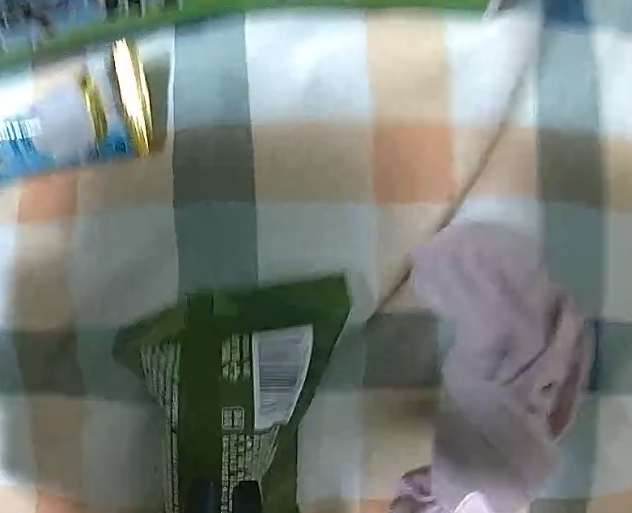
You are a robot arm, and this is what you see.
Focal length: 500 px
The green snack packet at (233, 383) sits 17.1 centimeters from the camera.
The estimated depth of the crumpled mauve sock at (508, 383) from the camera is 16.5 centimeters.
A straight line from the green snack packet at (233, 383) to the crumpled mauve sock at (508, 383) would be 9.9 centimeters long.
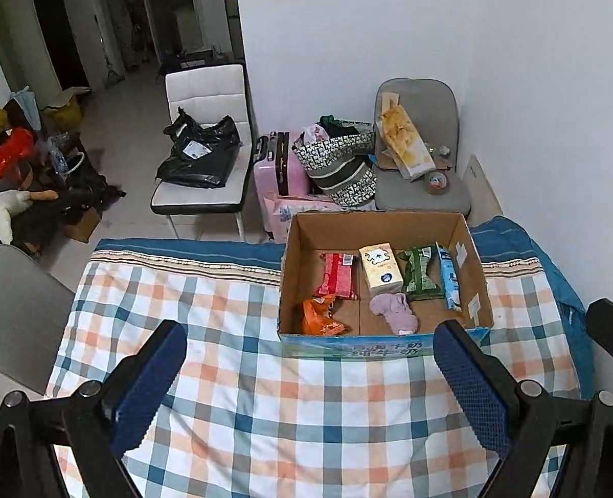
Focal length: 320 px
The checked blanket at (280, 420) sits 44.9 centimeters from the camera.
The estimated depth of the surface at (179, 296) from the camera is 59.5 centimeters.
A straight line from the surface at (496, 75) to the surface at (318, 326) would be 105.7 centimeters long.
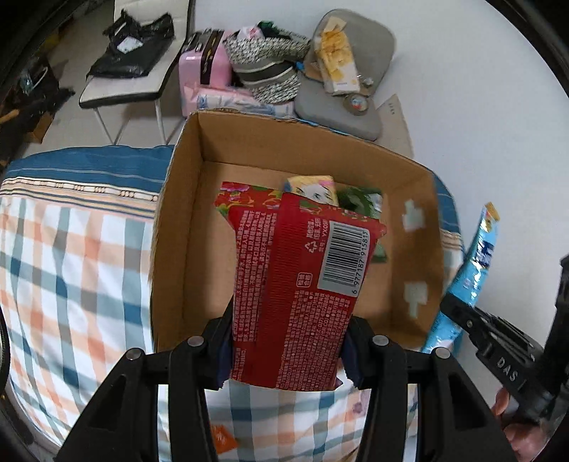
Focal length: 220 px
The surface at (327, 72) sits 68.1 centimeters from the camera.
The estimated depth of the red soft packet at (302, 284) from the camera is 8.3 centimeters.
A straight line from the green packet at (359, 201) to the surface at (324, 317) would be 23.0 centimeters long.
